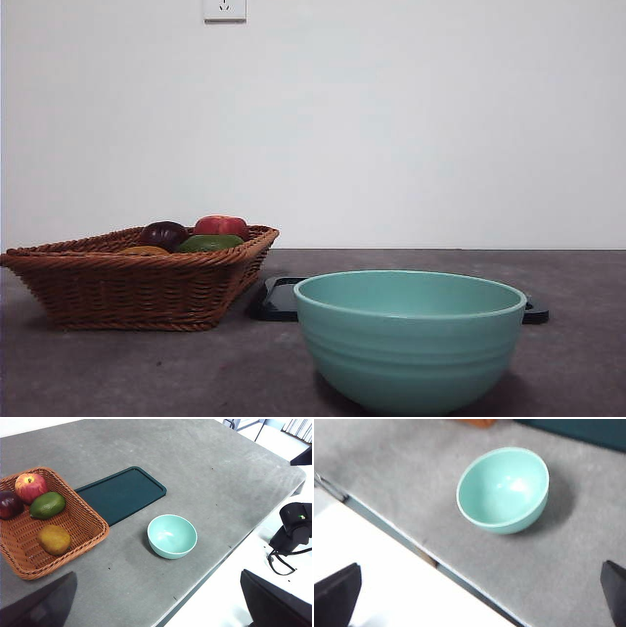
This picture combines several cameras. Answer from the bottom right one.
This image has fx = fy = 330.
### What's the horizontal offset of the bowl at pixel (x=502, y=489) from the tool tip in this view?
That's 0.030 m to the right.

### How far ahead along the tool axis is the bowl at pixel (x=502, y=489) from the TCP?
About 0.326 m.

